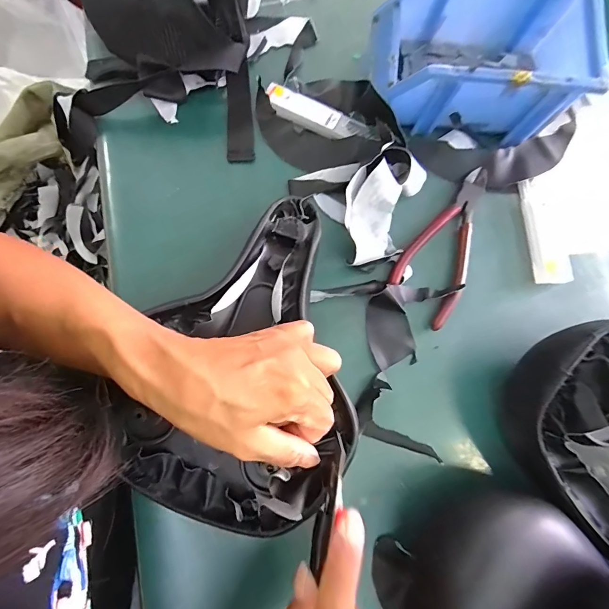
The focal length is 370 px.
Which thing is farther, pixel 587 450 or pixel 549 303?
pixel 549 303

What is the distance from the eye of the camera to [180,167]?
0.350 meters

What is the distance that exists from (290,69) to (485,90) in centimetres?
18.3

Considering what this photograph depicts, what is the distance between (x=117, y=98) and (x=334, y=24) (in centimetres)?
24.9

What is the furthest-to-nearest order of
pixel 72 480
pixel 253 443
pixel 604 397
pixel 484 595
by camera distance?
pixel 604 397 > pixel 484 595 > pixel 253 443 > pixel 72 480

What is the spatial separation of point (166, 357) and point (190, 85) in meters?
0.295

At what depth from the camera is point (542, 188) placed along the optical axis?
1.206 ft

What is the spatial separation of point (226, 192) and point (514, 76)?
0.841 feet

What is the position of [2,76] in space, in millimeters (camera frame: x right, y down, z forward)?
(-726, -546, 777)

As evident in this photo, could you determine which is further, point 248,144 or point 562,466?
point 248,144

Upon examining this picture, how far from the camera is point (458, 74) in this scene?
30.7cm

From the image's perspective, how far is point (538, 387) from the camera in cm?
29.1

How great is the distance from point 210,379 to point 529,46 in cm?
46.0

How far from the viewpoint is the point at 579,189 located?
0.377 metres

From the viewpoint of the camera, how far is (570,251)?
366mm

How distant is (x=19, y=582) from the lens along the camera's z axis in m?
0.139

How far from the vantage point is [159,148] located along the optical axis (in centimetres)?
34.9

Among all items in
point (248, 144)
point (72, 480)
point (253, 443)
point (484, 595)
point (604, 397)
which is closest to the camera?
point (72, 480)

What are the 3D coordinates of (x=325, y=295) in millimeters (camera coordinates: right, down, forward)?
(16, -9, 330)

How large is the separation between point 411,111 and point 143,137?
26.1cm

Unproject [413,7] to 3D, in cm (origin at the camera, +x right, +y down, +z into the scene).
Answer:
(10.2, -28.6, 35.7)

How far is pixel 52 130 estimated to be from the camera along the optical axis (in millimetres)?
689

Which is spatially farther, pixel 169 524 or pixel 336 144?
pixel 169 524
